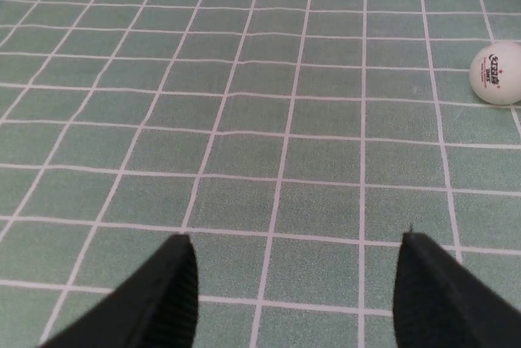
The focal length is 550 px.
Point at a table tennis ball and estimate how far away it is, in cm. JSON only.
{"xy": [503, 71], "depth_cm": 33.8}
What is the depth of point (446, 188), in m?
0.311
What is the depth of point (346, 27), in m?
0.443
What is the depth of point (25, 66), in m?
0.415
